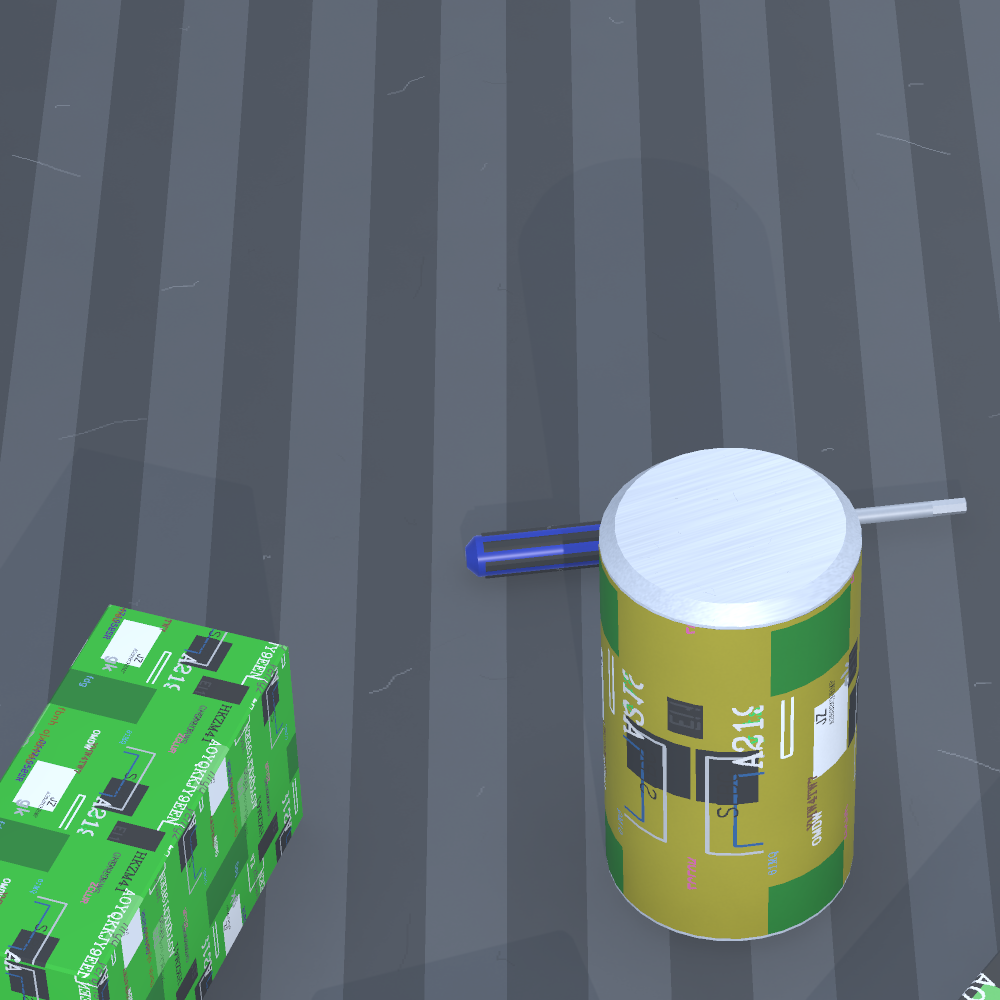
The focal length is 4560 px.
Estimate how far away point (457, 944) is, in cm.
120.4
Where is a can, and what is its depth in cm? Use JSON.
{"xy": [730, 691], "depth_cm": 113.5}
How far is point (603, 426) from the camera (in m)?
1.356
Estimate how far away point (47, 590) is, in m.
1.311
